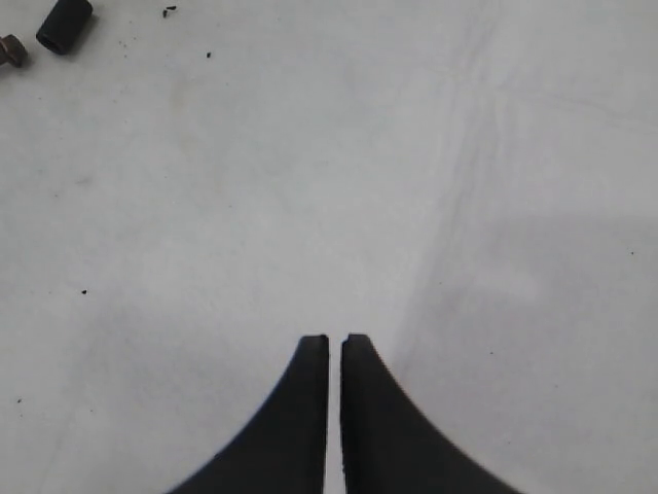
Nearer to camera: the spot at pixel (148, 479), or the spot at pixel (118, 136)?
the spot at pixel (148, 479)
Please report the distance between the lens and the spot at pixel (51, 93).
~28.9 cm
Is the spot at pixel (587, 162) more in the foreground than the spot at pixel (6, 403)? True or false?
false
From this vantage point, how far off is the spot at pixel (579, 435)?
~23.1 cm
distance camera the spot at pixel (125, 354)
~24.4 cm
